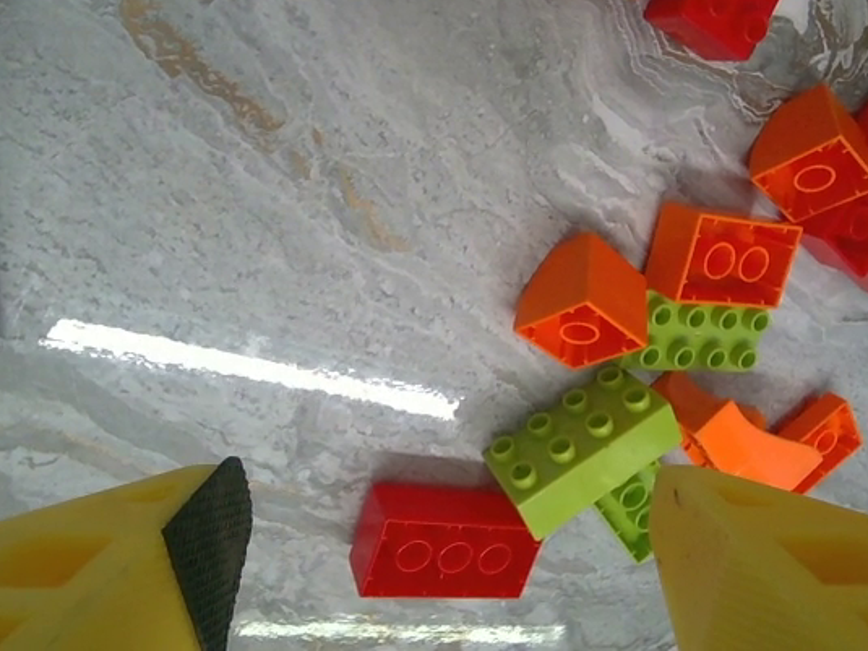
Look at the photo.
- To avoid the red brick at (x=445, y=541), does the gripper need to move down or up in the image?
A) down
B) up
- B
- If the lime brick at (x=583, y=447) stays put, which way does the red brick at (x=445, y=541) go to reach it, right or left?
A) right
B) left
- A
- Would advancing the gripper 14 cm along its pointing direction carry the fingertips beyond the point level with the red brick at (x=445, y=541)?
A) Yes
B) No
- A
